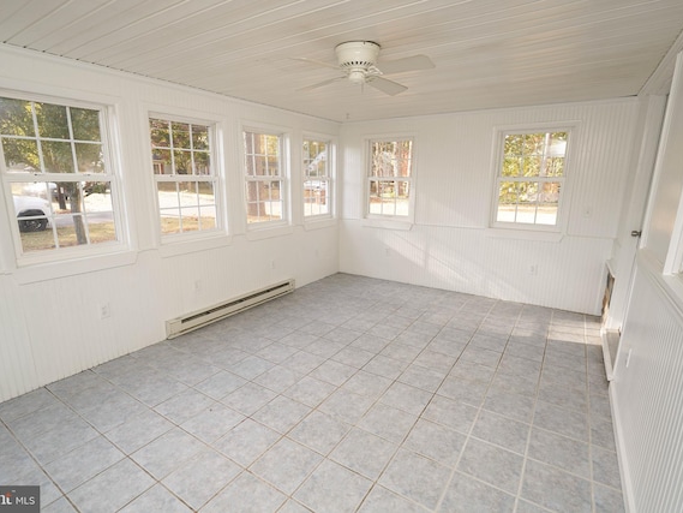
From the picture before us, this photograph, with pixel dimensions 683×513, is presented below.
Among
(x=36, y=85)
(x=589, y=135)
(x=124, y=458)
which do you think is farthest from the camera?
(x=589, y=135)

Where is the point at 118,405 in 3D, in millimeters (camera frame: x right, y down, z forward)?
(-1611, 1075, 2515)

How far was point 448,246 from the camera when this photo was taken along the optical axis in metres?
5.09

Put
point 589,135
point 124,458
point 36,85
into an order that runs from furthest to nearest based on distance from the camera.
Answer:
1. point 589,135
2. point 36,85
3. point 124,458

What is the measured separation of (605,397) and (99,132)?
4598 millimetres

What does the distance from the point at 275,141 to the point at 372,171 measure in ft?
5.57

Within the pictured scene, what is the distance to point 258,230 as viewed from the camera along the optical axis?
4522 millimetres

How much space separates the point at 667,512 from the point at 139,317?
374 centimetres

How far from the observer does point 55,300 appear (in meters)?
2.74

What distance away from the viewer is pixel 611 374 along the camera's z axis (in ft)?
9.19

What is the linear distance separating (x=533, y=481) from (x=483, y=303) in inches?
116

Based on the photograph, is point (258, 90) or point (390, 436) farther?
point (258, 90)

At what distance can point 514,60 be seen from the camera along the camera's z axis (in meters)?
2.62

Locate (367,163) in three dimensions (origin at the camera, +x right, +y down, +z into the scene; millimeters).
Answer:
(429, -1496, 5649)

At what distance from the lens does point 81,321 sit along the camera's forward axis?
290 centimetres

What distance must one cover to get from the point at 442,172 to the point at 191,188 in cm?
331

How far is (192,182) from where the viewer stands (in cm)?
375

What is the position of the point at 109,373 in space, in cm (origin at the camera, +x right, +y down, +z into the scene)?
(-195, 98, 293)

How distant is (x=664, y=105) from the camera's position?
10.3 ft

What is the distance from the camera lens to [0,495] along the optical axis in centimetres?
181

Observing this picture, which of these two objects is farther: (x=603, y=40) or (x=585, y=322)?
(x=585, y=322)

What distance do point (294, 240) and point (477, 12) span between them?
371cm

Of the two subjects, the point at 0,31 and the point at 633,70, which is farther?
the point at 633,70
